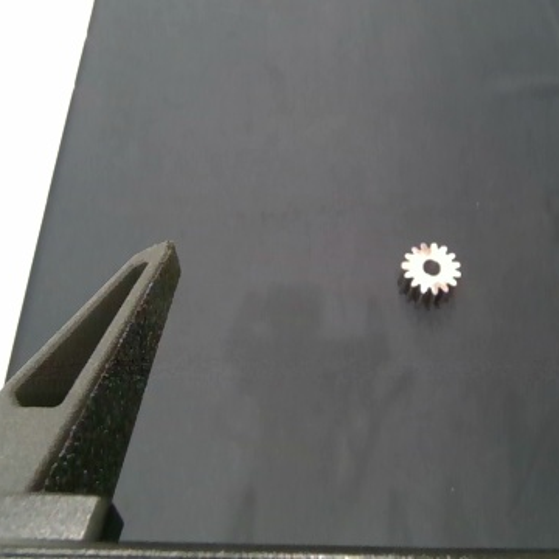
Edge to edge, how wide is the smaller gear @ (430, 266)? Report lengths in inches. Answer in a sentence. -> The smaller gear @ (430, 266) measures 2.0 inches across.
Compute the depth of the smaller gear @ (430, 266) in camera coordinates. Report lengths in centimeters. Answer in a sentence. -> The smaller gear @ (430, 266) has a depth from the camera of 44.3 centimeters.
